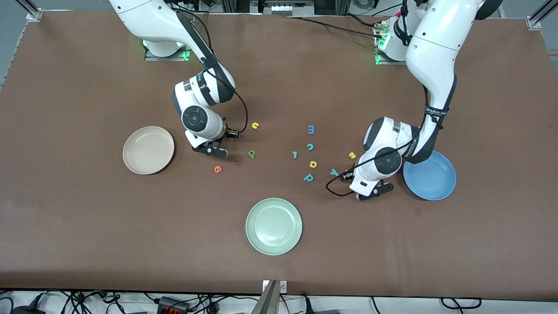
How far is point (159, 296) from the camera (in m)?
0.96
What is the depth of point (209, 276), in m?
0.98
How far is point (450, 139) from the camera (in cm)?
114.1
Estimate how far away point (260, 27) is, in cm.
131.2
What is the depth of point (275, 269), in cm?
98.5
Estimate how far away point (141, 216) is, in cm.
104.4
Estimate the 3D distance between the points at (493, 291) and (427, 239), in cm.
25.8
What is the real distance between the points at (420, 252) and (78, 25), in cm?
173.8
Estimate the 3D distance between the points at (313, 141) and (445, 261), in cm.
63.3
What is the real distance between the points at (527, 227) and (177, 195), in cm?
128.5
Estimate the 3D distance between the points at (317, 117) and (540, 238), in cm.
91.4
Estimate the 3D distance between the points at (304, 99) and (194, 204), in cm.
61.2
